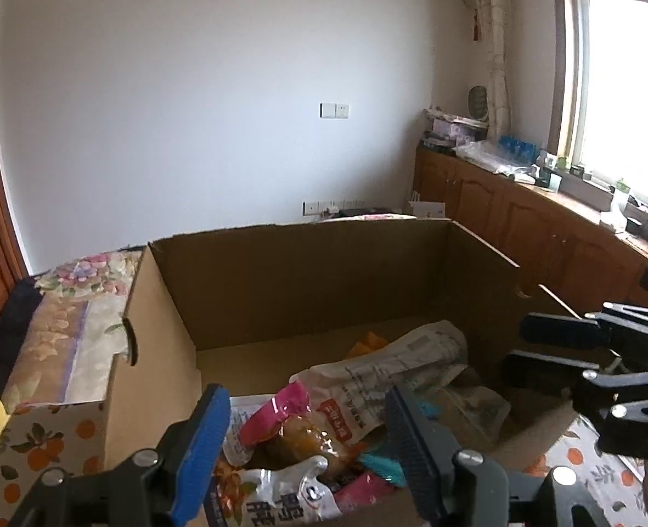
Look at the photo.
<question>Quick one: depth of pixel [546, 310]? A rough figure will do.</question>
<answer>0.23 meters</answer>
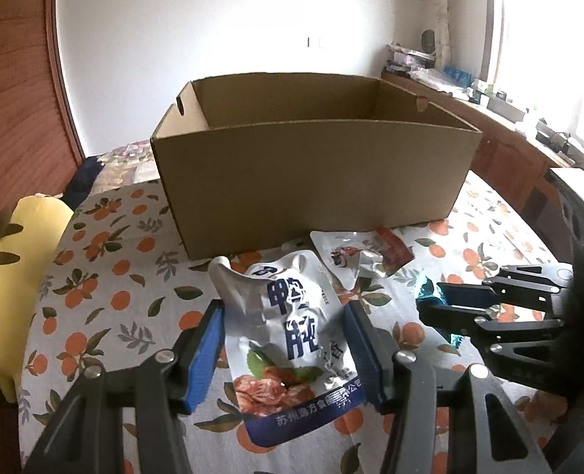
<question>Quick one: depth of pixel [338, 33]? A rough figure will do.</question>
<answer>1.52 meters</answer>
